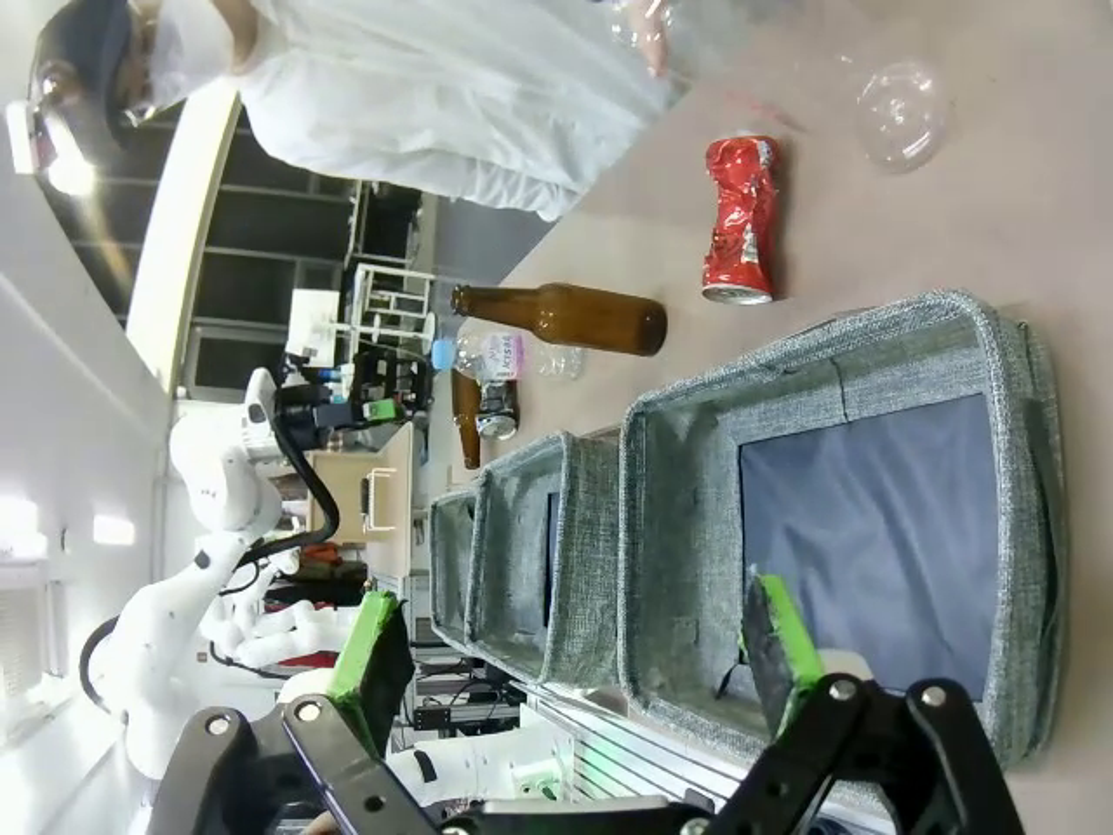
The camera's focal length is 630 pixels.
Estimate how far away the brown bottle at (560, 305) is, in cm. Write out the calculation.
Physical span: about 5.1 cm
Edge pixels: (555, 343), (563, 284)
Span in the image = sqrt((563 - 555)^2 + (343 - 284)^2) = 60 px
Depth = focal length * physical span / span in the image = 630 * 5.1 / 60 = 53.5 cm
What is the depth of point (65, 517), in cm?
256.8
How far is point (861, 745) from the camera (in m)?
0.088
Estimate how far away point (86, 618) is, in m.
2.737
